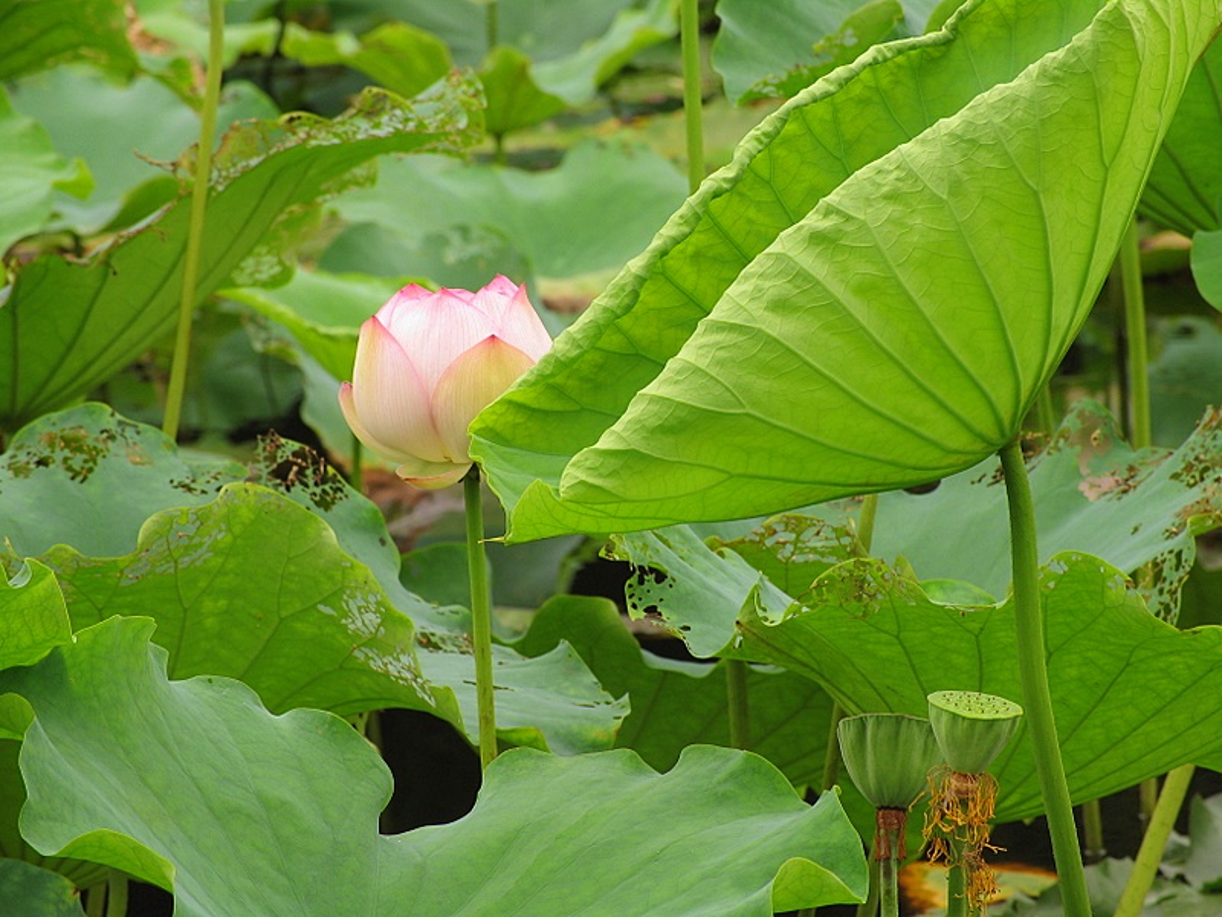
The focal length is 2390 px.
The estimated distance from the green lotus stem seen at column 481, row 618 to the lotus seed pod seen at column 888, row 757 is 0.34 metres.
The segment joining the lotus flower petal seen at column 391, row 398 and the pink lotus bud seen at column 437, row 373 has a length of 0.03 metres.
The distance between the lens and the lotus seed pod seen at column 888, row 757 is 1.35 metres.
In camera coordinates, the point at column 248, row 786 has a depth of 1.50 metres.
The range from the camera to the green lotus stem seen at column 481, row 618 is 1.58 metres.
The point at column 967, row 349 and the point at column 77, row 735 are 0.59 metres apart.
